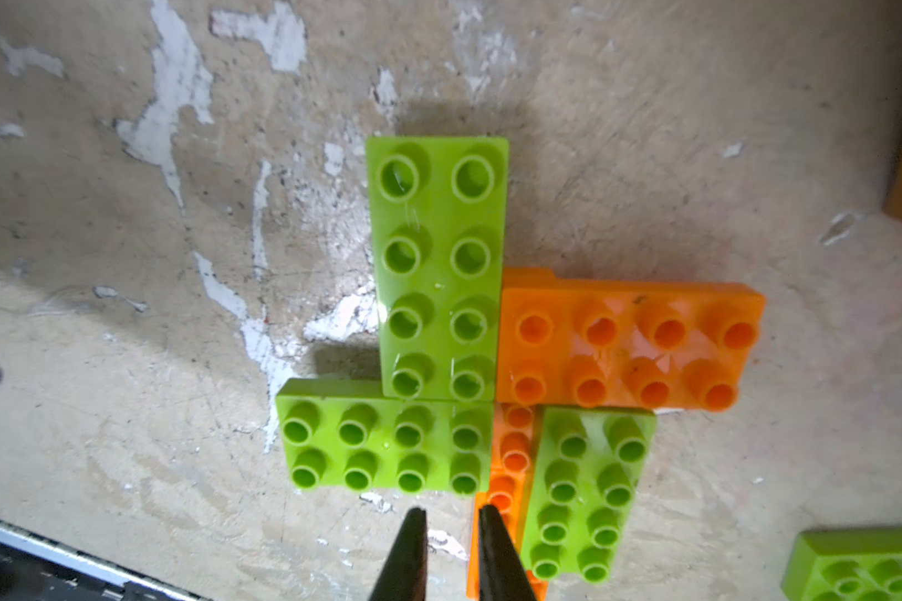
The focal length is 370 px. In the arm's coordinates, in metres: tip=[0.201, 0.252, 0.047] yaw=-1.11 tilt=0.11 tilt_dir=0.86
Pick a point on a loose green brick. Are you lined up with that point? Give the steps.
Loose green brick: at (892, 572)
Spot straight below the gripper: (454, 479)
Error right in the picture ≈ 0.158 m
Error up in the picture ≈ -0.045 m
Picture right, in the arm's axes = (cos(yaw), sin(yaw)) = (cos(-1.11), sin(-1.11)) = (0.445, -0.896)
Picture up, in the arm's axes = (-sin(yaw), cos(yaw)) = (0.896, 0.445)
Move = error right * picture right + error up * picture up = 0.158 * (0.445, -0.896) + (-0.045) * (0.896, 0.445) = (0.030, -0.162) m
Goal = tip + move = (0.201, 0.252) + (0.030, -0.162) = (0.231, 0.090) m
Length of the move = sqrt(0.030^2 + (-0.162)^2) = 0.165 m
Lined up (within 0.02 m)? 0.165 >= 0.02, so no
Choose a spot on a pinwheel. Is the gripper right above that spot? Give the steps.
Pinwheel: at (495, 398)
Spot straight below the gripper: (454, 479)
Error right in the picture ≈ 0.012 m
Error up in the picture ≈ 0.026 m
Picture right, in the arm's axes = (cos(yaw), sin(yaw)) = (cos(-1.11), sin(-1.11)) = (0.445, -0.896)
Picture up, in the arm's axes = (-sin(yaw), cos(yaw)) = (0.896, 0.445)
Move = error right * picture right + error up * picture up = 0.012 * (0.445, -0.896) + 0.026 * (0.896, 0.445) = (0.029, 0.001) m
Goal = tip + move = (0.201, 0.252) + (0.029, 0.001) = (0.230, 0.253) m
Length of the move = sqrt(0.029^2 + 0.001^2) = 0.029 m
Lined up (within 0.02 m)? 0.029 >= 0.02, so no
